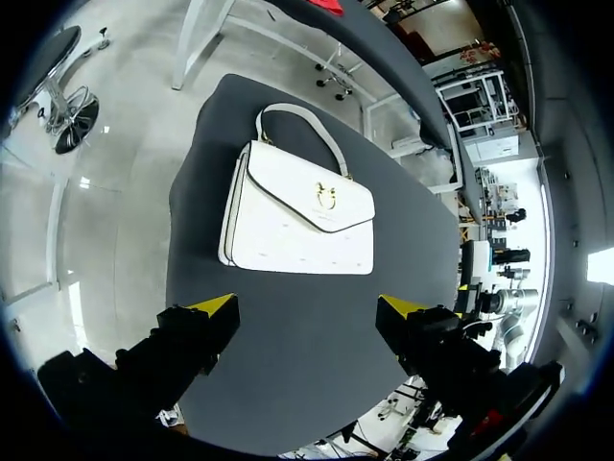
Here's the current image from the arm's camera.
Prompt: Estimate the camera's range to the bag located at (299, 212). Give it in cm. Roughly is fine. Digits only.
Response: 21

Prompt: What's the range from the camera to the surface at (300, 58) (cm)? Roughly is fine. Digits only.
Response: 132

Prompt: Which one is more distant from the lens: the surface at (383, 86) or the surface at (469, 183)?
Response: surface at (383, 86)

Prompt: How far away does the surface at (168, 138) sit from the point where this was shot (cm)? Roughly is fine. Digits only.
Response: 79

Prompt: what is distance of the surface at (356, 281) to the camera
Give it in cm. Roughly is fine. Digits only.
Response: 35

